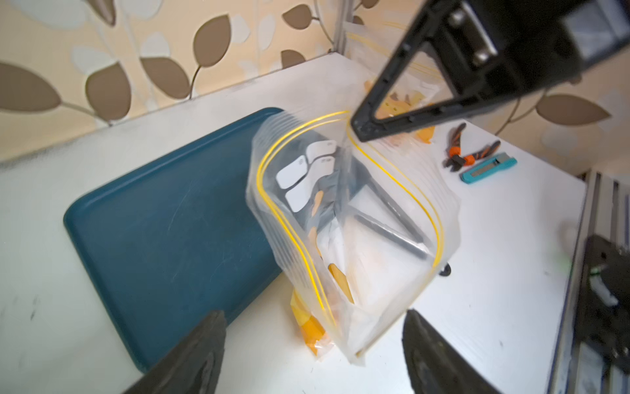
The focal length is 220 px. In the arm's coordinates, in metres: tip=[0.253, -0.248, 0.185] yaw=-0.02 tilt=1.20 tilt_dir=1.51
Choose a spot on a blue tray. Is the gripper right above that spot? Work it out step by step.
Blue tray: at (165, 231)
Spot straight below the gripper: (297, 369)
Error right in the picture ≈ -0.180 m
Error up in the picture ≈ 0.133 m
Picture right, in the arm's axes = (cos(yaw), sin(yaw)) = (cos(-0.02), sin(-0.02)) = (1.000, -0.020)
Picture up, in the arm's axes = (-sin(yaw), cos(yaw)) = (0.020, 1.000)
Move = error right × picture right + error up × picture up = -0.180 × (1.000, -0.020) + 0.133 × (0.020, 1.000) = (-0.177, 0.137) m
Target = tip + move = (0.253, -0.248) + (-0.177, 0.137) = (0.076, -0.111) m
Distance to move = √((-0.177)² + 0.137²) = 0.224 m
Lined up (within 0.02 m)? 0.224 ≥ 0.02, so no
